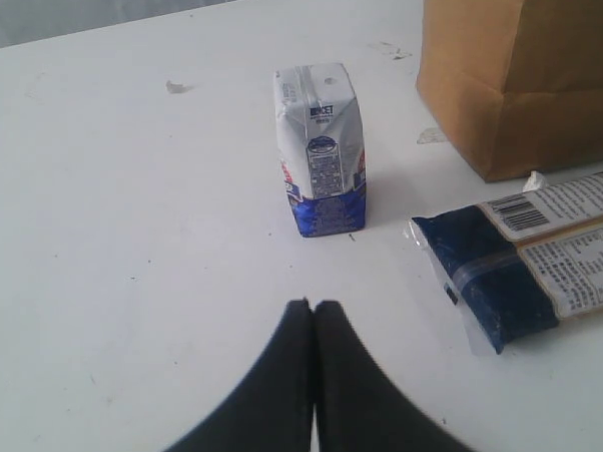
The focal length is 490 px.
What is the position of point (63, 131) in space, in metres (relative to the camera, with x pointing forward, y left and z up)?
(0.470, 0.225, 0.089)

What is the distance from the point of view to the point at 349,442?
0.065 metres

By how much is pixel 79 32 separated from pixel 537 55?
589 millimetres

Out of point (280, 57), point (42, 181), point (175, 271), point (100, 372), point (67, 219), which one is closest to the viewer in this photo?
point (100, 372)

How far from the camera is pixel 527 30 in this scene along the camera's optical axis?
0.269 meters

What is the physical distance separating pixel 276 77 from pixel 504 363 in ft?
0.647

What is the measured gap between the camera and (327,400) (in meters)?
0.078

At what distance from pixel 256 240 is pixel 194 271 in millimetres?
45

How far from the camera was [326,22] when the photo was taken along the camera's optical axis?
0.579m

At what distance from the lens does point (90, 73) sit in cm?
55.5

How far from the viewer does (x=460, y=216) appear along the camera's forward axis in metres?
0.298

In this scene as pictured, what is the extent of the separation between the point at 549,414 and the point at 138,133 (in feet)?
1.254

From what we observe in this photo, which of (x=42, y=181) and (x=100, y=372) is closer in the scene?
(x=100, y=372)

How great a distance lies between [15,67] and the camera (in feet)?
1.942

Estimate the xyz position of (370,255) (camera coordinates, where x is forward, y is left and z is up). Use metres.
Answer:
(0.314, -0.044, -0.018)

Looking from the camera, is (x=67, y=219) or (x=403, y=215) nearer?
(x=403, y=215)

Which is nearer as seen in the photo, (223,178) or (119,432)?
(119,432)

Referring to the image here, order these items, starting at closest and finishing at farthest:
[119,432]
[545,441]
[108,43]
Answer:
[545,441], [119,432], [108,43]

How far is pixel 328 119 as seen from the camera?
26.6 centimetres

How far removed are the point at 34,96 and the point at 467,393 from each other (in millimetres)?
513

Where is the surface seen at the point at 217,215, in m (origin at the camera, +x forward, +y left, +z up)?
(0.357, 0.060, 0.007)

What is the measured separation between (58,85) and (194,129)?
0.679 ft

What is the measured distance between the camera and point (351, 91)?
0.264 meters
